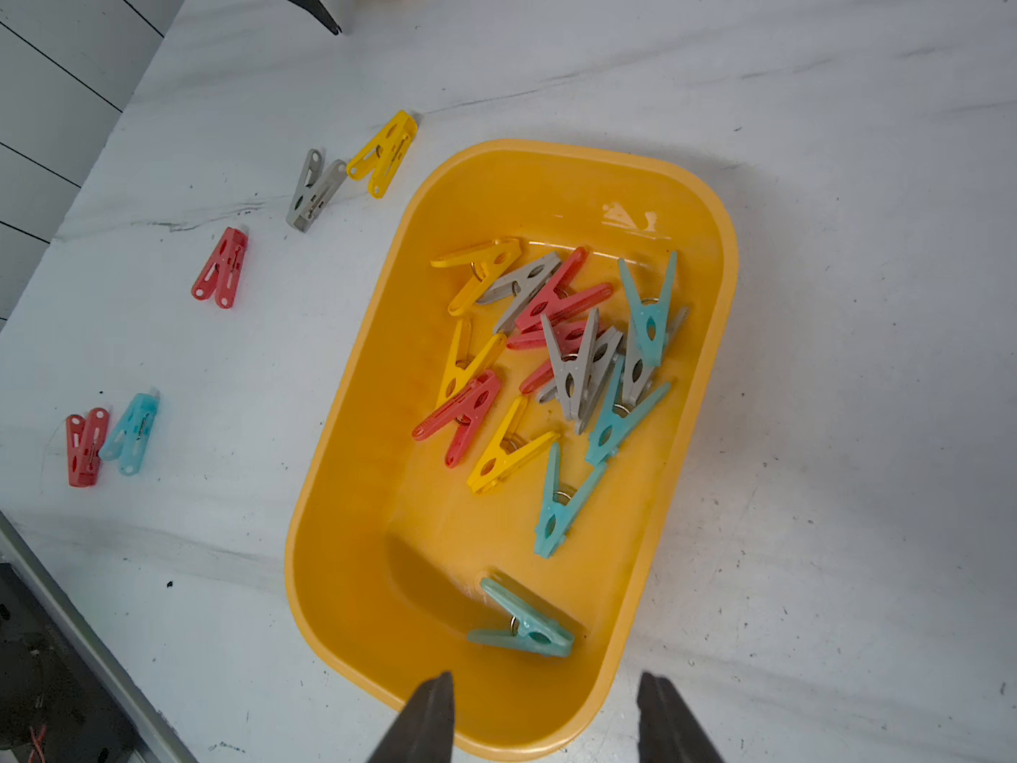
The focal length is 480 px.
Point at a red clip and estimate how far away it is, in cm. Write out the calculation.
Pixel: (225, 261)
Edge pixels: (213, 292), (234, 228)
Apparent size = sqrt((234 - 213)**2 + (292 - 228)**2) = 67 px
Actual size ~ 4.8 cm
Depth = focal length * actual size / apparent size = 480 * 4.8 / 67 = 34.4 cm
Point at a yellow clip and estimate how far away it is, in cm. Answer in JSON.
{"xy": [384, 150], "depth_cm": 33.3}
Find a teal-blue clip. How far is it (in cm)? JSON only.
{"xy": [125, 446], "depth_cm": 35.3}
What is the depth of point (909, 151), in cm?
24.4
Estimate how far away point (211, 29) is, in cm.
42.9
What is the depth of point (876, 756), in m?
0.206
